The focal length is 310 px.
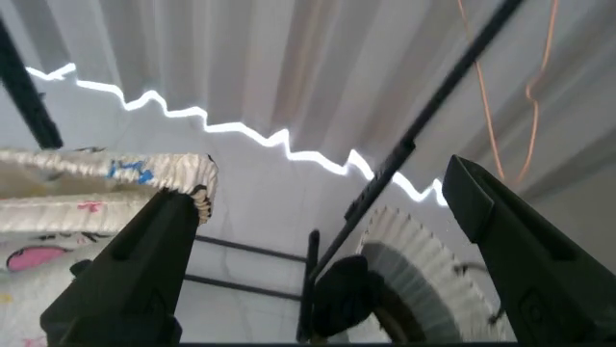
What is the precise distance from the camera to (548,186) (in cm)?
128.2

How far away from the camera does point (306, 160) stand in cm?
134.6

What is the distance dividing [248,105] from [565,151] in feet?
3.862

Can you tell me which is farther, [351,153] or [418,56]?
[351,153]

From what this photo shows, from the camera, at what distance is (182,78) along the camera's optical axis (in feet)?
3.682

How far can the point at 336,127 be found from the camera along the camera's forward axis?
118.8 centimetres

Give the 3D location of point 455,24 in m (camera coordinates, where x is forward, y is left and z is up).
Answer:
(0.826, -0.400, 0.395)

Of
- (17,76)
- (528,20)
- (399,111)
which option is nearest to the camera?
(17,76)

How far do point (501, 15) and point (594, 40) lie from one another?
635 millimetres

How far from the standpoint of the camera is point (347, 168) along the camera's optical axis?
1343mm

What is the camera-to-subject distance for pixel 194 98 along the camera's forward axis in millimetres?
1210

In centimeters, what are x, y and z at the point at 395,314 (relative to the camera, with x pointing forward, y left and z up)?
(60.9, -17.5, -28.0)

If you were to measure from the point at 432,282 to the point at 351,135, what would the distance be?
593 millimetres

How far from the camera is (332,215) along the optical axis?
4.174 ft

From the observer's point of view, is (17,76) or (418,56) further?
(418,56)

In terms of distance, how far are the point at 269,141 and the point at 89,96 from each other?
0.721 meters

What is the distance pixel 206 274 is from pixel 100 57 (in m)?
0.828

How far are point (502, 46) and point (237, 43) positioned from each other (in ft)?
2.507

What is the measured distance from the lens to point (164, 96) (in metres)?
1.216

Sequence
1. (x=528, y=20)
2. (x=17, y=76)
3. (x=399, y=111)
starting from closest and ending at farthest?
1. (x=17, y=76)
2. (x=528, y=20)
3. (x=399, y=111)

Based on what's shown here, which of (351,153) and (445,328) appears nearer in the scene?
(445,328)

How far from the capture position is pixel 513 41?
811mm

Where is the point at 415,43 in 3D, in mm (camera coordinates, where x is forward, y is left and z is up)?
(893, -314, 370)
